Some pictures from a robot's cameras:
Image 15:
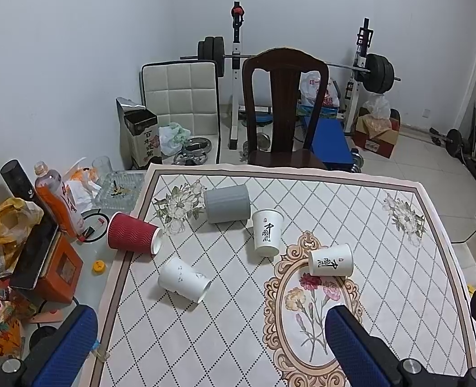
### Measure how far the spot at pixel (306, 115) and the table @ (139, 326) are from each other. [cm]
196

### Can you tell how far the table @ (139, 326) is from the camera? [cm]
48

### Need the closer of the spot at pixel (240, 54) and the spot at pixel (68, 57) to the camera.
spot at pixel (68, 57)

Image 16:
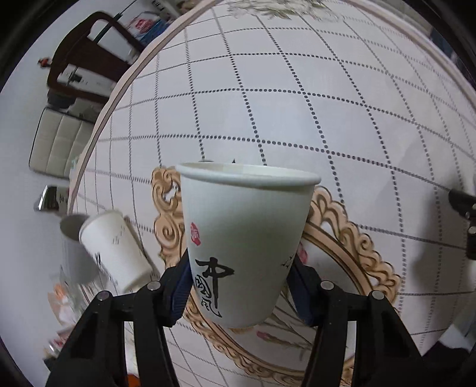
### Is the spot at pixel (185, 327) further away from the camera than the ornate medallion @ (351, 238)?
Yes

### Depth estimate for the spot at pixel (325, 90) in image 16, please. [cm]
15

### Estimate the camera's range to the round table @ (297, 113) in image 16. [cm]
16

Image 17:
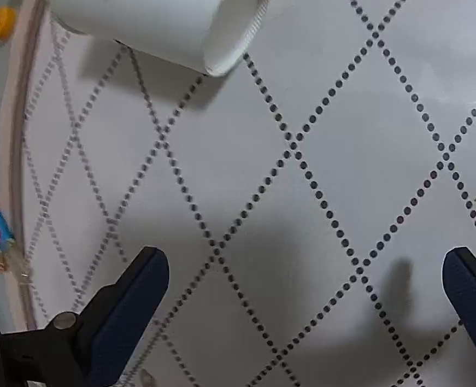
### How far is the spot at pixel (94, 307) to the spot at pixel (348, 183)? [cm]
11

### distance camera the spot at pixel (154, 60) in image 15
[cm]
155

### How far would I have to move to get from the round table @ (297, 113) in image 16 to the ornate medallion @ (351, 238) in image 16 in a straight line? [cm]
13

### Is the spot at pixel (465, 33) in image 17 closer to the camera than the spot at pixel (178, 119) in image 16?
Yes

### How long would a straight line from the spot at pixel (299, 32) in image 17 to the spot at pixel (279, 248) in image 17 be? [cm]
10

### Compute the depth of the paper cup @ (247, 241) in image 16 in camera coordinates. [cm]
7

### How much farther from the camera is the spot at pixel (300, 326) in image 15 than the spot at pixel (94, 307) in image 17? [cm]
41

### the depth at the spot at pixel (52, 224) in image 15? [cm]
51

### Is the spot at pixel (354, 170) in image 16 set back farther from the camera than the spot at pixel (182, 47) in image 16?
No

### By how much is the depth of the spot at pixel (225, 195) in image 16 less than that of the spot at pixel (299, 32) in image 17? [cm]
8

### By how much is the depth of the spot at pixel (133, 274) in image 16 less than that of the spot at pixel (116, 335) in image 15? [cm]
28

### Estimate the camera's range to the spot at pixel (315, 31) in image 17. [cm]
14

